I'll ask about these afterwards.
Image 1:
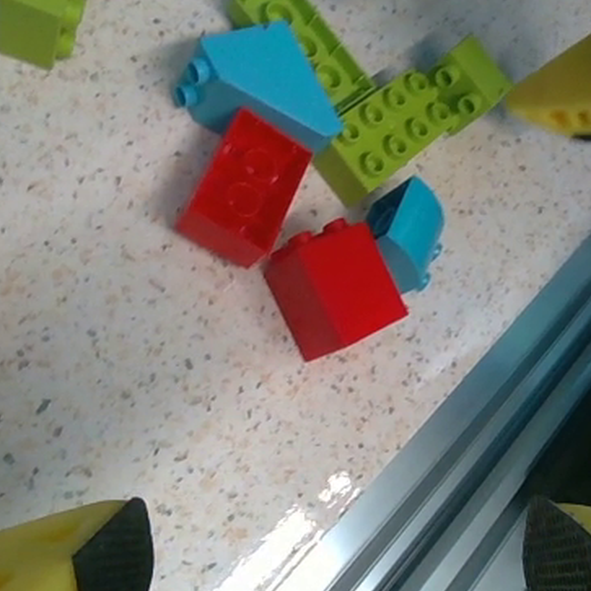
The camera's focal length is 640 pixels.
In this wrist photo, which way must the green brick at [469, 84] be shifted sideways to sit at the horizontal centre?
Left
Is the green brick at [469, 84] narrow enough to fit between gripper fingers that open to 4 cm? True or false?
True
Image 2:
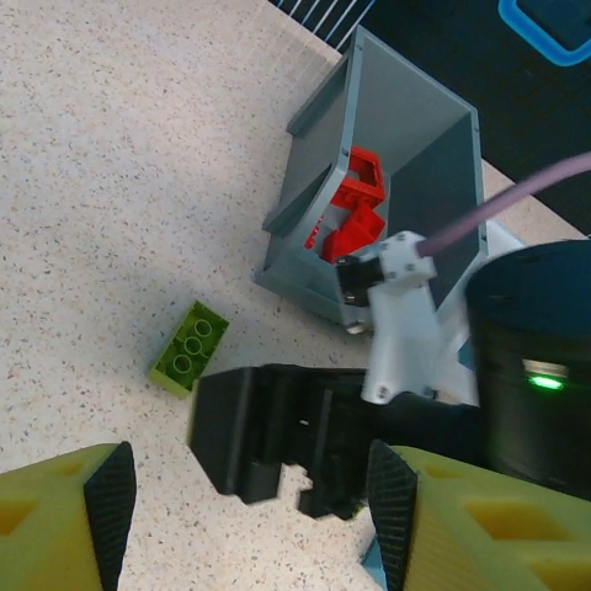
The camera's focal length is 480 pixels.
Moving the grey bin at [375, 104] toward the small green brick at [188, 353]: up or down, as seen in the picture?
Down
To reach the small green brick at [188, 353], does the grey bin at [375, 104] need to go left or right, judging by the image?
Left
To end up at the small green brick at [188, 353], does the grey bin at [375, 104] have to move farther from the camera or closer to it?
Closer
